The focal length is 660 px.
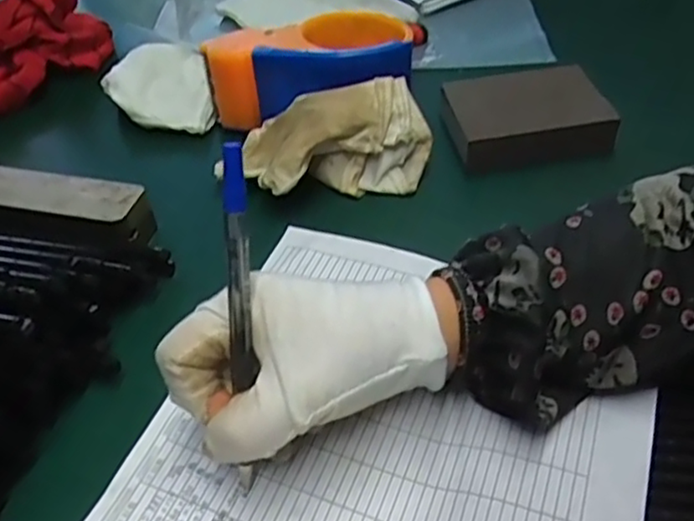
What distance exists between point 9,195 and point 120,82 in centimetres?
13.0

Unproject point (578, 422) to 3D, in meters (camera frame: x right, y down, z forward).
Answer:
(0.098, 0.069, 0.277)

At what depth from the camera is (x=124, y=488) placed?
0.28 meters

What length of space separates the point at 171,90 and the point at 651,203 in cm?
34.7

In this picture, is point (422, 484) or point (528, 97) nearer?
point (422, 484)

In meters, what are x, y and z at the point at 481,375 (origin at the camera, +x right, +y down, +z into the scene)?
(0.056, 0.048, 0.272)

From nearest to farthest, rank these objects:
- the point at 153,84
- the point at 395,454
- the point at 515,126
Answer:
the point at 395,454 < the point at 515,126 < the point at 153,84

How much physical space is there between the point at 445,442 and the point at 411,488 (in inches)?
1.00

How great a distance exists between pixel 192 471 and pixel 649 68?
1.927 ft

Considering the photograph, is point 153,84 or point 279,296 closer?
point 279,296

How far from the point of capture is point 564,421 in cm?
27.8

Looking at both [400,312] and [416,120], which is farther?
[416,120]

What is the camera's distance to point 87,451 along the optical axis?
11.76 inches

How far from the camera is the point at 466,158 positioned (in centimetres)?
40.8

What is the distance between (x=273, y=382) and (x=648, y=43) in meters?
0.56

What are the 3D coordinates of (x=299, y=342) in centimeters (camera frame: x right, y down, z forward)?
(-1.8, 3.0, 24.4)

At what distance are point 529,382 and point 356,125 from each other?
0.649 ft

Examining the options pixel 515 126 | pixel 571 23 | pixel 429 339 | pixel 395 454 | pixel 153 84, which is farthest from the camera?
pixel 571 23

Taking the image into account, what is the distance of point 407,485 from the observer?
0.27 metres

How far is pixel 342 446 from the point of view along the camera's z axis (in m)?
0.29

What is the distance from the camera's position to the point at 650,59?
639mm

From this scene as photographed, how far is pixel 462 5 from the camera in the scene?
57.9 cm

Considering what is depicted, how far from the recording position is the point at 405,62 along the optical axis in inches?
16.87
